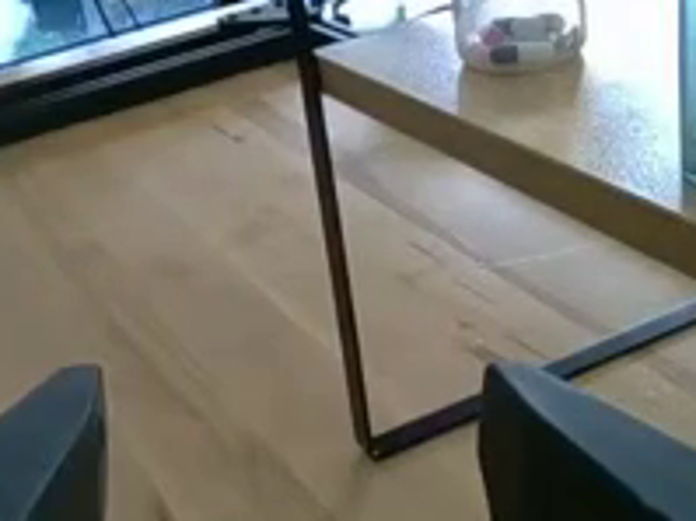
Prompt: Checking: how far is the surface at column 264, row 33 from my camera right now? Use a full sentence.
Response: The distance between the lens and the surface at column 264, row 33 is 32.8 inches.

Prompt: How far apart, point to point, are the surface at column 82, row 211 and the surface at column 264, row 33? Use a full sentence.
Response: The Euclidean distance from the surface at column 82, row 211 to the surface at column 264, row 33 measures 10.4 inches.

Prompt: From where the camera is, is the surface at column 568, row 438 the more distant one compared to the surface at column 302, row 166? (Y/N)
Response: N

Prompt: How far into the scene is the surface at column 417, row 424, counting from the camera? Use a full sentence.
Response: The camera sees the surface at column 417, row 424 at a depth of 16.3 inches.

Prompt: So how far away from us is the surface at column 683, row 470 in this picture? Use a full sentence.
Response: The depth of the surface at column 683, row 470 is 3.4 inches.

